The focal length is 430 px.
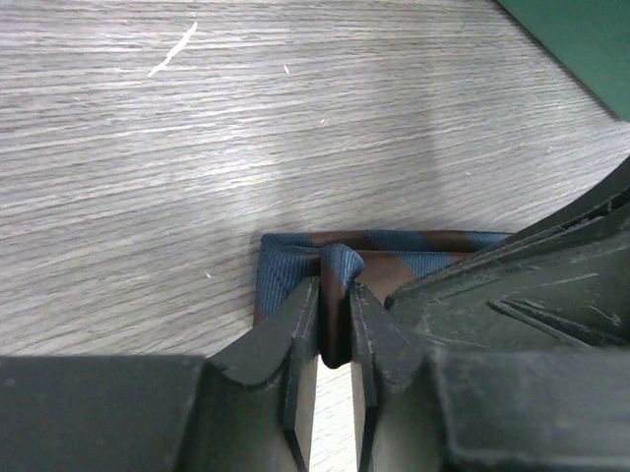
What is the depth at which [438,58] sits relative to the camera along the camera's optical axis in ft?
0.674

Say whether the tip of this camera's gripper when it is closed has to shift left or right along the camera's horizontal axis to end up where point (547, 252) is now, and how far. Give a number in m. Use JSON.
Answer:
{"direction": "right", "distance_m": 0.061}

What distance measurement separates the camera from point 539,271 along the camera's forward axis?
0.391ft

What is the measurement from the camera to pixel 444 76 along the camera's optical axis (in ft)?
0.680

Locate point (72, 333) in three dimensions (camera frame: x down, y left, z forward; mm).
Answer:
(32, 78, 141)

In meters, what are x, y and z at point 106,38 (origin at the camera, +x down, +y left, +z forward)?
(-0.064, 0.067, 0.140)

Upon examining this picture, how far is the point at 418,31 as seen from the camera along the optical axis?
198 millimetres

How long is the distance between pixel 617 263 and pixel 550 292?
19 millimetres

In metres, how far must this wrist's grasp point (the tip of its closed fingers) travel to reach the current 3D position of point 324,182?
0.051

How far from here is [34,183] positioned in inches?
5.28

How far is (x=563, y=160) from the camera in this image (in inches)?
10.10

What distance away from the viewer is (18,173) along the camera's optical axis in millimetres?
132

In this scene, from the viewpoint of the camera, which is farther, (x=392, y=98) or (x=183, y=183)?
(x=392, y=98)

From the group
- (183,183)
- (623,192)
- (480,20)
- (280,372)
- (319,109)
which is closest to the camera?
(280,372)

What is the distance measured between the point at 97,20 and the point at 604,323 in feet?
0.597

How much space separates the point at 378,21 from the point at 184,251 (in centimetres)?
13.0

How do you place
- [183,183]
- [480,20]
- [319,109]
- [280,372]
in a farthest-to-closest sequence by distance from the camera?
[480,20], [319,109], [183,183], [280,372]

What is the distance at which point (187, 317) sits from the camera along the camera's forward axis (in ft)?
0.515

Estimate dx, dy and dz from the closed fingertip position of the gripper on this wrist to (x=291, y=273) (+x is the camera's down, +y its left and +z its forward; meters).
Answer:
(-0.005, 0.014, 0.008)

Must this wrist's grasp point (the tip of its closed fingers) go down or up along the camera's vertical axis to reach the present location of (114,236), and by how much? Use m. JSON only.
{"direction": "up", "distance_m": 0.019}

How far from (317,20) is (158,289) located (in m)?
0.123

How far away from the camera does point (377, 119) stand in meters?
0.191

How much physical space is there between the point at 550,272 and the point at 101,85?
0.151 meters

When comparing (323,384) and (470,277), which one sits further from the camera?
(323,384)

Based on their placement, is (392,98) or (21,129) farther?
(392,98)

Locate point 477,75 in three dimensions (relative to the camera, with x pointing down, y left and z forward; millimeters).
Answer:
(-85, -86, 218)
